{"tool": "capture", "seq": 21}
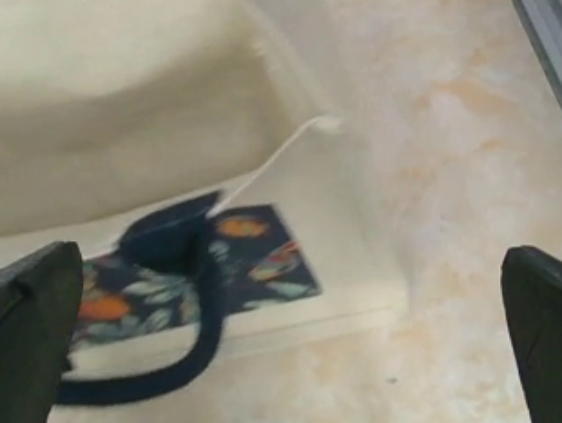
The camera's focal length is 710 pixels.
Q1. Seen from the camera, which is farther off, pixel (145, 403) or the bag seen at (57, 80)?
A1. Pixel (145, 403).

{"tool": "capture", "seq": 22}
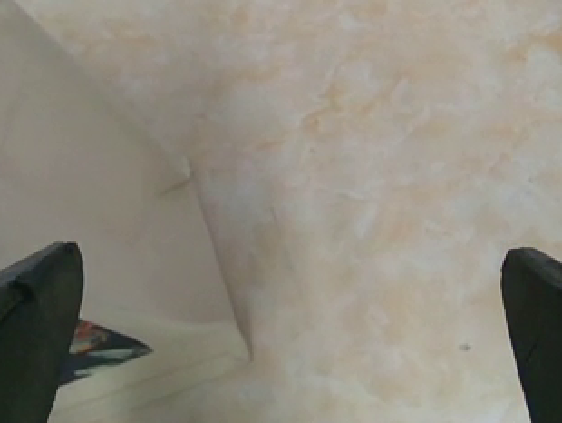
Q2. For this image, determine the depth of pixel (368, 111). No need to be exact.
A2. ~485 mm.

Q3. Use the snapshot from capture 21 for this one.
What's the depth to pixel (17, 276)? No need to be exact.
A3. ~124 mm.

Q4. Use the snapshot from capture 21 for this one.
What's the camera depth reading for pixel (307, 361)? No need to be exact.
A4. ~474 mm.

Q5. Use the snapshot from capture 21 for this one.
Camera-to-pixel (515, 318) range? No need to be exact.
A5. ~143 mm.

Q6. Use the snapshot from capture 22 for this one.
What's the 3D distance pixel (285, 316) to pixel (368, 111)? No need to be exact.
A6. ~149 mm.

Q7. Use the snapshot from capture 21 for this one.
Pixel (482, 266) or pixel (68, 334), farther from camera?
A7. Pixel (482, 266).

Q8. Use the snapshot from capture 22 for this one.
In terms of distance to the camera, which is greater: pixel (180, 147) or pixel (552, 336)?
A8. Pixel (180, 147).

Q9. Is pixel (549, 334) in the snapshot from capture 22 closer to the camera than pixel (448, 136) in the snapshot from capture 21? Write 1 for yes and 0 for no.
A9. 1

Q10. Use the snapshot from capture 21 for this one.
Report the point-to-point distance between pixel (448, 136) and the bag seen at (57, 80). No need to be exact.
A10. ~273 mm.

